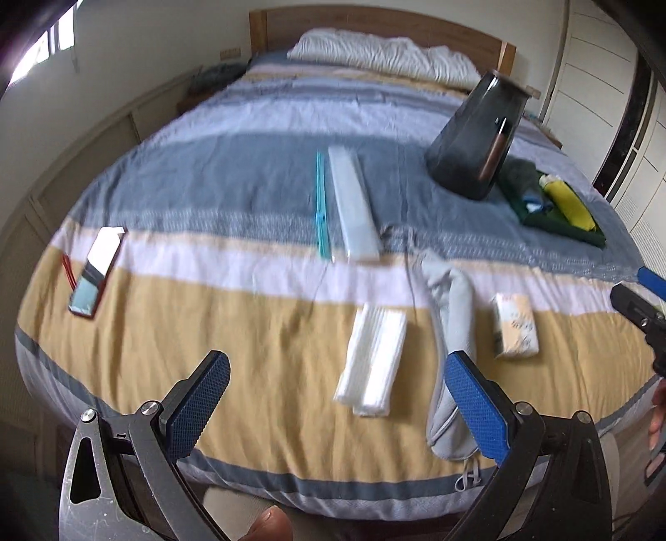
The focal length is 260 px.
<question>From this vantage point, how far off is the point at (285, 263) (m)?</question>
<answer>0.290</answer>
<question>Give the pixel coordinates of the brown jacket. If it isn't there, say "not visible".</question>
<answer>not visible</answer>
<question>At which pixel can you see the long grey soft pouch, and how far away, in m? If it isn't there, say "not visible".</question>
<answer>(451, 333), 0.199 m</answer>
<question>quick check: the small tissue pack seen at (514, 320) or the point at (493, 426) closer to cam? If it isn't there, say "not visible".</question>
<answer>point at (493, 426)</answer>
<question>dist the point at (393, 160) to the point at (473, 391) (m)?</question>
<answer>0.445</answer>
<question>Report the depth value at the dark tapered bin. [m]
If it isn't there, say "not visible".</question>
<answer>0.312</answer>
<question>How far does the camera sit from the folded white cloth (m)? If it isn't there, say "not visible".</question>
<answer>0.220</answer>
